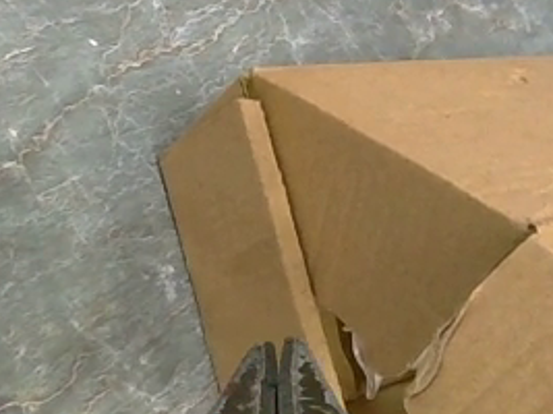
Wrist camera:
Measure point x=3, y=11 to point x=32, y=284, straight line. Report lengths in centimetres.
I get 7.7 cm.

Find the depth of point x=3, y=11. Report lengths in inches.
Somewhere near 9.0 in.

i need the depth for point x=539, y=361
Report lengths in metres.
Estimated at 0.134 m.

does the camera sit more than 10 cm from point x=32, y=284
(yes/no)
yes

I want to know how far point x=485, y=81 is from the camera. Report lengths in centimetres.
It's 23.3 cm away.

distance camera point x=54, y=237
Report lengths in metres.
0.221 m or so.

